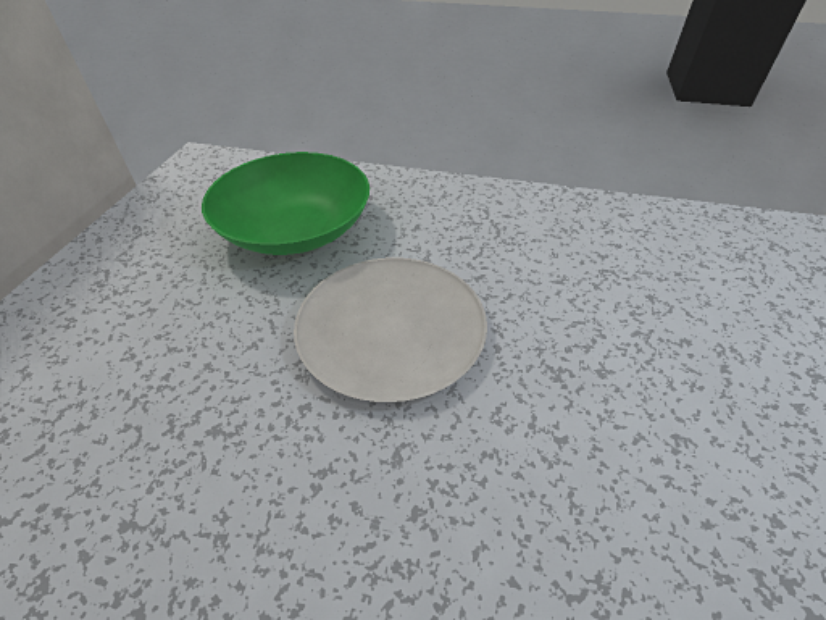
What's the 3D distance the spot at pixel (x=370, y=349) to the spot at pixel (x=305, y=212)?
roughly 0.22 metres

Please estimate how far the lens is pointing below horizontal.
roughly 47 degrees

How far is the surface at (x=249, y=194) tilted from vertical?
roughly 46 degrees

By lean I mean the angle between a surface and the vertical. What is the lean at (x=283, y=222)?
roughly 90 degrees

